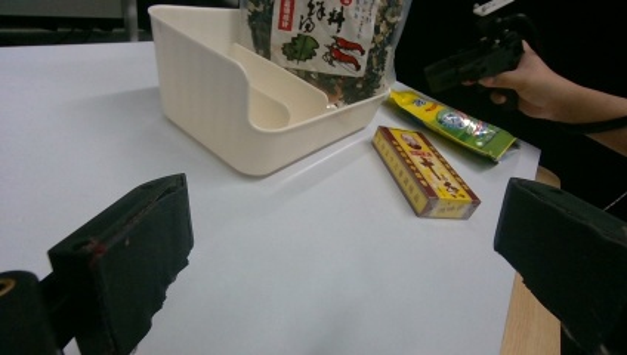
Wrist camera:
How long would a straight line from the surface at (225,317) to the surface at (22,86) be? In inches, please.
10.9
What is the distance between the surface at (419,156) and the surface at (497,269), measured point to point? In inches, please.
4.9
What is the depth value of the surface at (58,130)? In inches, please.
9.6
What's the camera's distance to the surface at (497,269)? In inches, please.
10.0
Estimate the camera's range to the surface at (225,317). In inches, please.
6.6
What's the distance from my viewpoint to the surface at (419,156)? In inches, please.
12.7
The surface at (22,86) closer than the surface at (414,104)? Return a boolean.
True
